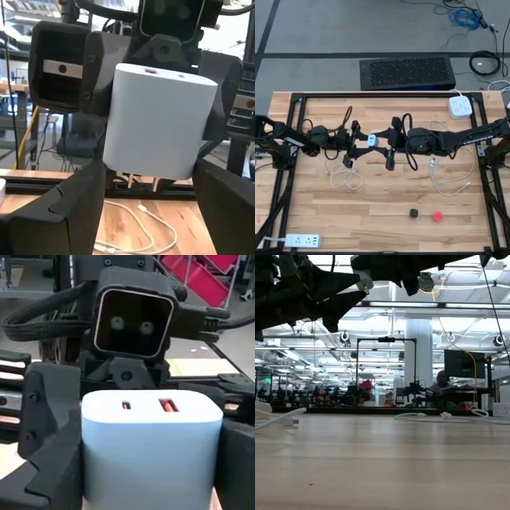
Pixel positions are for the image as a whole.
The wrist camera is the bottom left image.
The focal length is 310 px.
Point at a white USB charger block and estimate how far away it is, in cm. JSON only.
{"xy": [150, 464], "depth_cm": 8.6}
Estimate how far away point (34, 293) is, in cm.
228.9
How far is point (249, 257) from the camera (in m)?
3.47
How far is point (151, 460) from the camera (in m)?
0.09
